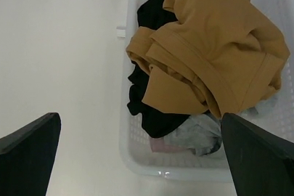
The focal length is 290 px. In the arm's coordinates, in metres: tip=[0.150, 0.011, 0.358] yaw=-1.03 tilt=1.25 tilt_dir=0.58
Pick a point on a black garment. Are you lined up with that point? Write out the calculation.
Black garment: at (163, 124)
Spot straight below the gripper: (162, 164)
Error right in the picture ~ 0.003 m
Error up in the picture ~ 0.053 m
Picture right, in the arm's axes = (cos(yaw), sin(yaw)) = (cos(-1.03), sin(-1.03)) = (0.515, -0.857)
Picture up, in the arm's axes = (-sin(yaw), cos(yaw)) = (0.857, 0.515)
Move = error right * picture right + error up * picture up = 0.003 * (0.515, -0.857) + 0.053 * (0.857, 0.515) = (0.047, 0.025) m
New position = tip + move = (0.150, 0.011) + (0.047, 0.025) = (0.197, 0.036) m
Distance to move = sqrt(0.047**2 + 0.025**2) = 0.053 m
Lined up (within 0.02 m)? 0.053 >= 0.02, so no
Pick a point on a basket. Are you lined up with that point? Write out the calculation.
Basket: at (136, 120)
Spot straight below the gripper: (162, 164)
Error right in the picture ~ -0.038 m
Error up in the picture ~ 0.066 m
Picture right, in the arm's axes = (cos(yaw), sin(yaw)) = (cos(-1.03), sin(-1.03)) = (0.515, -0.857)
Picture up, in the arm's axes = (-sin(yaw), cos(yaw)) = (0.857, 0.515)
Move = error right * picture right + error up * picture up = -0.038 * (0.515, -0.857) + 0.066 * (0.857, 0.515) = (0.037, 0.067) m
New position = tip + move = (0.150, 0.011) + (0.037, 0.067) = (0.187, 0.078) m
Distance to move = sqrt(0.037**2 + 0.067**2) = 0.077 m
Lined up (within 0.02 m)? 0.077 >= 0.02, so no
